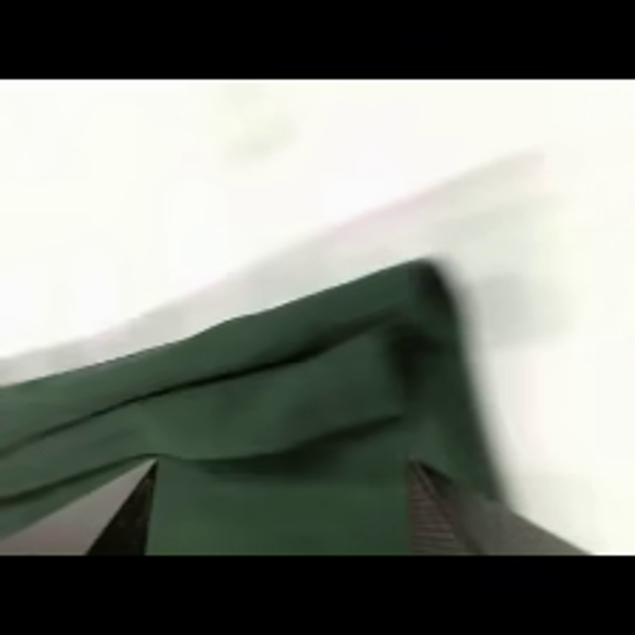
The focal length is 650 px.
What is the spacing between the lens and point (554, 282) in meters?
0.184

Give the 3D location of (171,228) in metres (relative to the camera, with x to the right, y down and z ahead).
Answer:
(-0.044, -0.052, 0.273)

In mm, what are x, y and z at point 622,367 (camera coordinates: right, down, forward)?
(95, 4, 178)

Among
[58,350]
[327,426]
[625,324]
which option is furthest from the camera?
[58,350]

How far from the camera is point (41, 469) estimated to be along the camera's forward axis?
0.364m

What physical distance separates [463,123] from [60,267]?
221 mm

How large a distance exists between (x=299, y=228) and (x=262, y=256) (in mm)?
22

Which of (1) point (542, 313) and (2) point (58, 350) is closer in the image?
(1) point (542, 313)

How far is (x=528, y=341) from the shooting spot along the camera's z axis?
193 millimetres

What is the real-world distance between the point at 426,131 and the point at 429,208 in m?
0.022

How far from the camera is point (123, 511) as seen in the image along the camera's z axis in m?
0.161

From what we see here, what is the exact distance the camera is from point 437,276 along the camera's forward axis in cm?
20.4

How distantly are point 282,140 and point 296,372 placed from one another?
0.084m

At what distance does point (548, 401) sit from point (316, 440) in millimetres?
87

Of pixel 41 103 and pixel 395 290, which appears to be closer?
pixel 395 290

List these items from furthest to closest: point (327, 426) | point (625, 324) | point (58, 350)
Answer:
point (58, 350), point (327, 426), point (625, 324)

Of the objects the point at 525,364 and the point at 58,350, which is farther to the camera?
the point at 58,350

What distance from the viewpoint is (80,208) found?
0.309m

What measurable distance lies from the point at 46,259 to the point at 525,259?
0.244 m

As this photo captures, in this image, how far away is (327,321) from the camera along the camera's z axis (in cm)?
23.0

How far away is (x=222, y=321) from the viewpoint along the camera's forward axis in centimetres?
27.1

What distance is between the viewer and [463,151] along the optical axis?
0.619 ft

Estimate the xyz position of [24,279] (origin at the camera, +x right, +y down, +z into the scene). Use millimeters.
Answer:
(-138, -40, 357)
